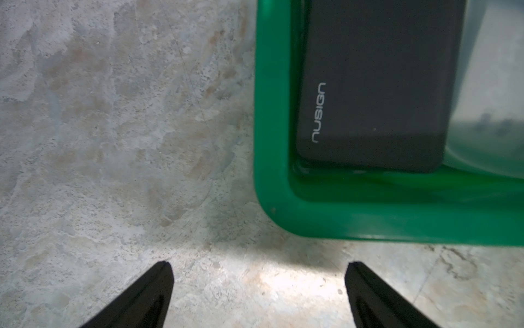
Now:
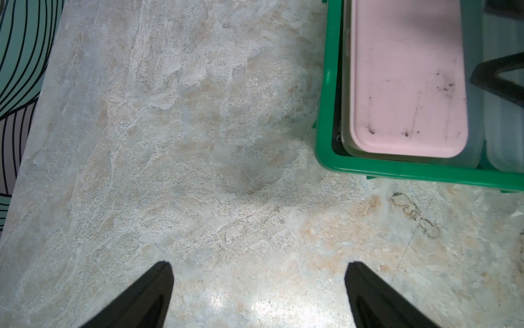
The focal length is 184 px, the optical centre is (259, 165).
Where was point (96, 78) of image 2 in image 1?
out of view
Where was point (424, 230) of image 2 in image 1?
[448, 266]
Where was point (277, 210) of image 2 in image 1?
[207, 248]
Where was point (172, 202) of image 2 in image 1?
[59, 245]
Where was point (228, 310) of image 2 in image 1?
out of view
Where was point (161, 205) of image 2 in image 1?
[45, 251]
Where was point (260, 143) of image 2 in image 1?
[172, 142]
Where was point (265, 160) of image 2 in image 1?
[182, 170]
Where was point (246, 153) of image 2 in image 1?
[152, 161]
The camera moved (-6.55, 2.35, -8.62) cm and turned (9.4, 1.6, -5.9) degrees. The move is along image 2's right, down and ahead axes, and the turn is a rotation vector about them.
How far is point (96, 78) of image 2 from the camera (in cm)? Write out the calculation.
Same point in image 1: out of view, so can't triangulate
Depth ≈ 24.8 cm
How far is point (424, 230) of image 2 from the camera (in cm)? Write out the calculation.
Same point in image 1: (448, 266)
Lens distortion: small, but non-square pixels can throw off triangulation
Depth ≈ 18.7 cm
